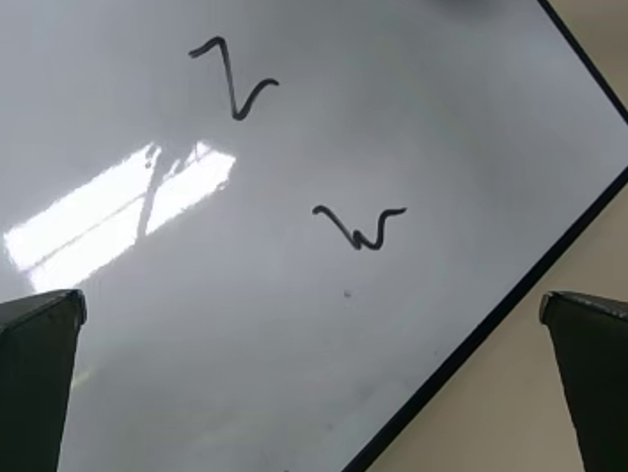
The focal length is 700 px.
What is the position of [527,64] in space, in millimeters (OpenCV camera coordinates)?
(83, -67, 283)

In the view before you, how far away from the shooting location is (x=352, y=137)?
0.742ft

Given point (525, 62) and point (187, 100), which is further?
point (525, 62)

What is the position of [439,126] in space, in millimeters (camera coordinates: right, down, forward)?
(43, -38, 249)

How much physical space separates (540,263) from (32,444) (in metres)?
0.208

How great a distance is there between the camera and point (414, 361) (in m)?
0.211

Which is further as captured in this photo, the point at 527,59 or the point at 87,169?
the point at 527,59

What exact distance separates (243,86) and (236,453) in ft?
0.349

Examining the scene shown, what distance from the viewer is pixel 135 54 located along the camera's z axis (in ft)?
0.639

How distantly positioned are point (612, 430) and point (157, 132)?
140 millimetres

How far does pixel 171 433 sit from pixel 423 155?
0.418ft

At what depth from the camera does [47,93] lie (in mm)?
177

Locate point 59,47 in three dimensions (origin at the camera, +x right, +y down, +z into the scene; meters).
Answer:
(-0.068, -0.051, 0.183)

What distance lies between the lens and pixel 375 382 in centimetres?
20.2

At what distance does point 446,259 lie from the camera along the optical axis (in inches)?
9.08

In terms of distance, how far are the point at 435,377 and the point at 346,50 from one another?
0.111m

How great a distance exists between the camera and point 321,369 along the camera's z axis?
0.638ft

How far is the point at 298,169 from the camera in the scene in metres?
0.212

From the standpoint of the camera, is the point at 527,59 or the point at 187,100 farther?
the point at 527,59

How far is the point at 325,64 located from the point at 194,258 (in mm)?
84

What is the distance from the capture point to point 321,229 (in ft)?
0.686
